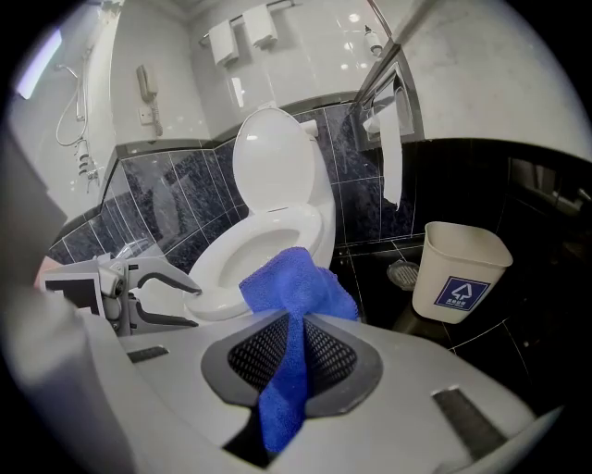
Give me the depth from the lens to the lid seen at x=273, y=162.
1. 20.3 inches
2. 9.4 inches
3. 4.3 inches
1
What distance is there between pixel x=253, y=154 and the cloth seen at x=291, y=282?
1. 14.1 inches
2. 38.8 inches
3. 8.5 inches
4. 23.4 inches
4
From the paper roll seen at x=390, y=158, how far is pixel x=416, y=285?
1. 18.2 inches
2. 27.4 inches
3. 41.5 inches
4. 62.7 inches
1
